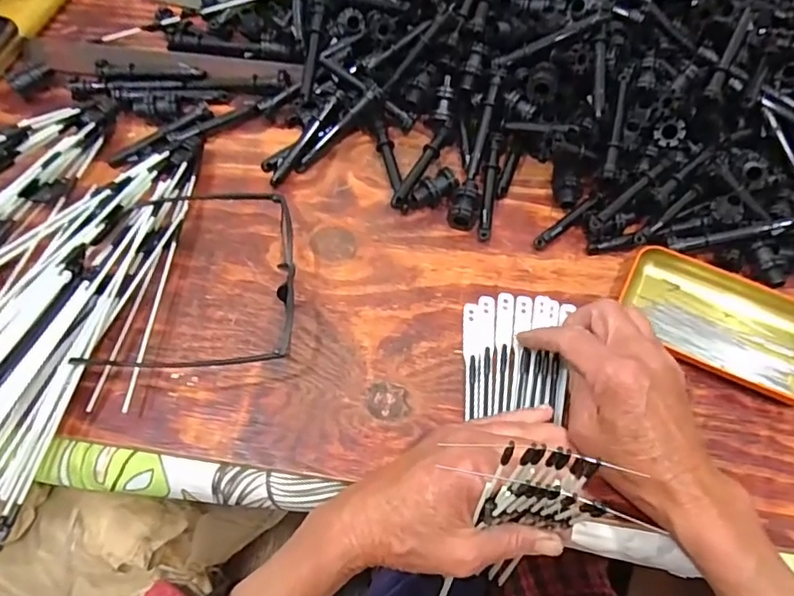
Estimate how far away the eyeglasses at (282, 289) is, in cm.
41.9
